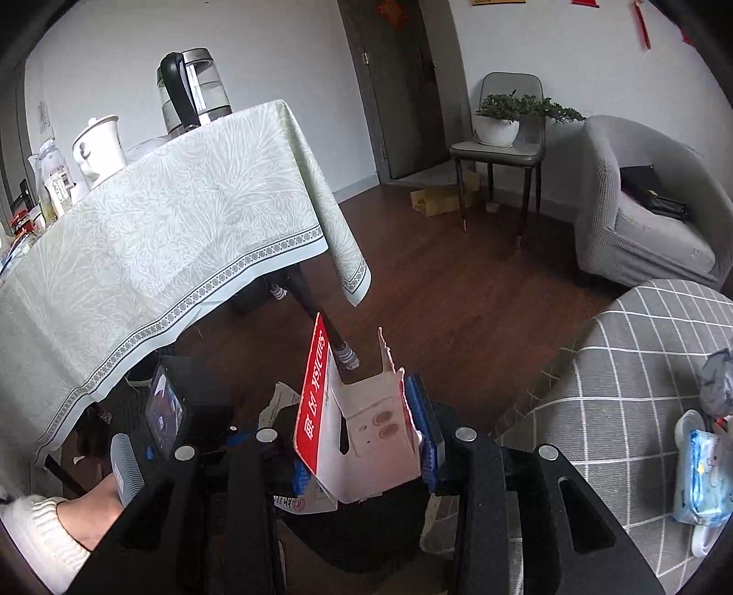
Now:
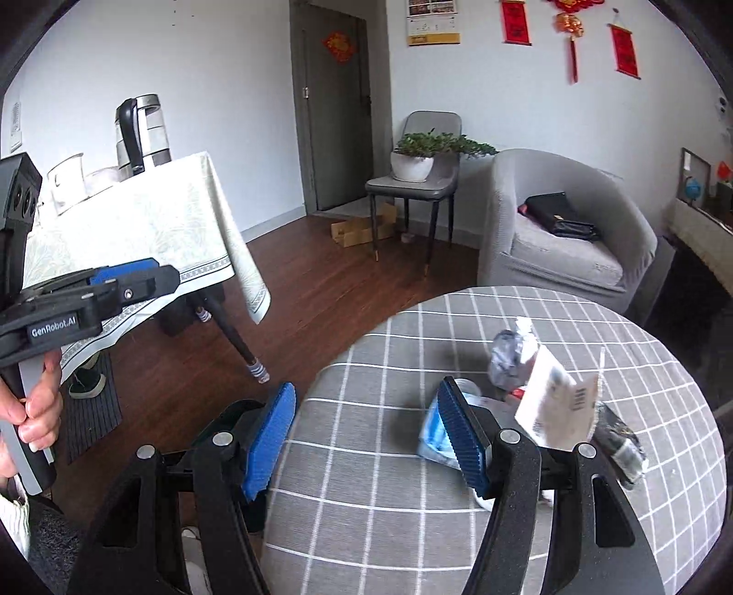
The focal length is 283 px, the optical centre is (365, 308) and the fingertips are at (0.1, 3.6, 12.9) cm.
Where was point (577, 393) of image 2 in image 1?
out of view
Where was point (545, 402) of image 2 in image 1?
out of view
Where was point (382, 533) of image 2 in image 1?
out of view
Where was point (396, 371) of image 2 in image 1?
[630, 404]
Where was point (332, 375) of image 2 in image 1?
[567, 418]
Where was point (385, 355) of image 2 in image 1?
[616, 380]
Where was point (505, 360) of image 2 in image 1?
[731, 387]
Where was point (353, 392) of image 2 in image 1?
[597, 443]
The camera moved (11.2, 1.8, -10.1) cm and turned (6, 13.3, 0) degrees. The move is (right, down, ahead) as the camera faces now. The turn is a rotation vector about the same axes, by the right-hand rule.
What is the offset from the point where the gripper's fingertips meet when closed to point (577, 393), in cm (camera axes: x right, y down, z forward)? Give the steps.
Same point in image 1: out of view, so can't triangulate
Depth by eye ≈ 15.4 cm
Right of the camera ≈ 15.3 cm
Down from the camera ≈ 6.1 cm
Offset = (right, down, depth) - fingertips = (15.3, 6.1, 15.4) - (0.1, 3.6, 12.9) = (15.2, 2.5, 2.5) cm
Would closing now pinch that exact spot? no
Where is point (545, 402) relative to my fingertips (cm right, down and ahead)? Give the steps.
Same point in image 1: out of view, so can't triangulate
Depth by eye ≈ 15.3 cm
Right of the camera ≈ 12.0 cm
Down from the camera ≈ 6.3 cm
Offset = (right, down, depth) - fingertips = (12.0, 6.3, 15.3) - (0.1, 3.6, 12.9) = (11.9, 2.7, 2.4) cm
Would closing now pinch that exact spot? no
